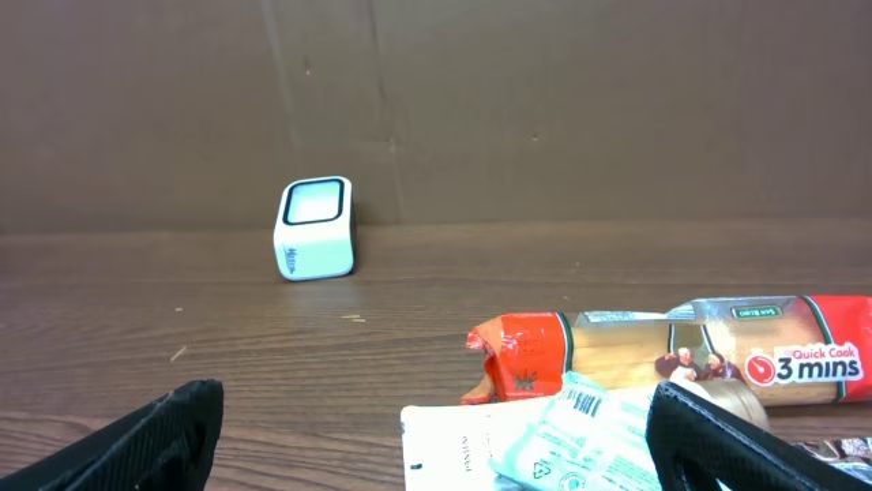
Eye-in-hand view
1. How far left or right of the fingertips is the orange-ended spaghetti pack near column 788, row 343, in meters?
0.242m right.
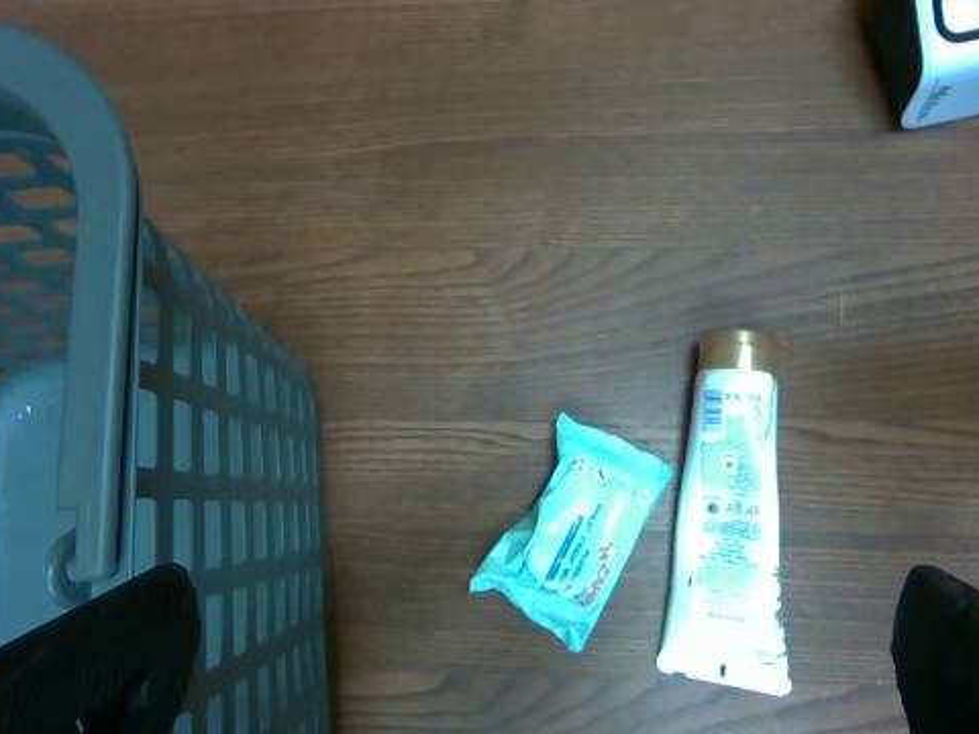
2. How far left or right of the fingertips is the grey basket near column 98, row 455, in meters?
0.111m left.
